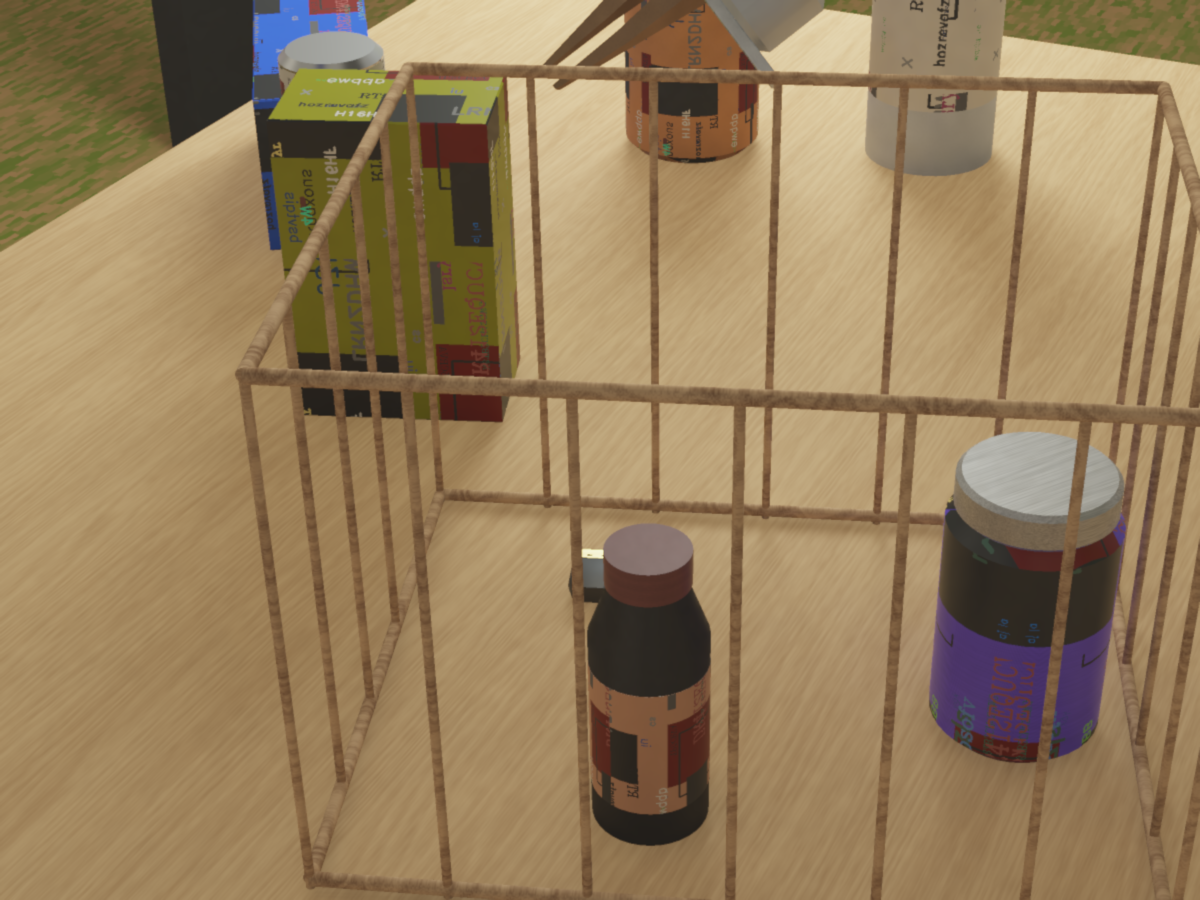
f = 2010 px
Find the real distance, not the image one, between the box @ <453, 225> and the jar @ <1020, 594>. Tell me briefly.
~33.0 cm
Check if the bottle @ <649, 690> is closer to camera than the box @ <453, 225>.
Yes
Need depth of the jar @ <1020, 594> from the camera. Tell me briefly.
Approximately 69.4 cm.
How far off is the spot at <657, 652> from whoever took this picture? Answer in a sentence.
The camera is 66.5 cm from the spot at <657, 652>.
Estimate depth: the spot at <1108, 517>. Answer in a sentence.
I'd estimate 68.8 cm.
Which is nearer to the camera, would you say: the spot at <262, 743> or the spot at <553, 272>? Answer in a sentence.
The spot at <262, 743> is nearer.
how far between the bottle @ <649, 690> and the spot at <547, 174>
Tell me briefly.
Roughly 57.7 cm in a straight line.
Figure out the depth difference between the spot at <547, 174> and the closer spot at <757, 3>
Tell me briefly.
Something like 29.8 cm.
